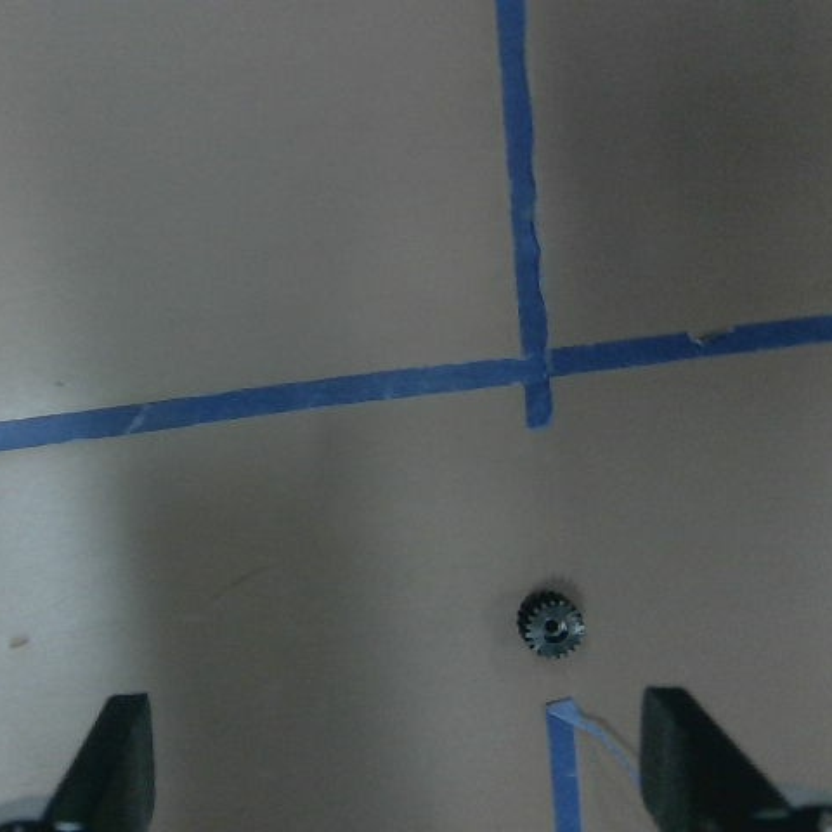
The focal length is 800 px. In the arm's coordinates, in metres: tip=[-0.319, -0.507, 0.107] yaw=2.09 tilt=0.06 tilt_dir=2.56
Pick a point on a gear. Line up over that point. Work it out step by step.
Gear: at (550, 623)
Going straight down, the gripper lands at: (348, 549)
Gap right in the image ≈ 0.072 m
Gap up in the image ≈ -0.027 m
Image right, in the arm's axes = (cos(yaw), sin(yaw)) = (cos(2.09), sin(2.09)) = (-0.496, 0.868)
Image up, in the arm's axes = (-sin(yaw), cos(yaw)) = (-0.868, -0.496)
Move = gap right * image right + gap up * image up = 0.072 * (-0.496, 0.868) + (-0.027) * (-0.868, -0.496) = (-0.012, 0.076) m
Target = tip + move = (-0.319, -0.507) + (-0.012, 0.076) = (-0.331, -0.431) m
Length of the move = sqrt((-0.012)^2 + 0.076^2) = 0.077 m
Lined up before the move (within 0.02 m)? 0.077 >= 0.02, so no
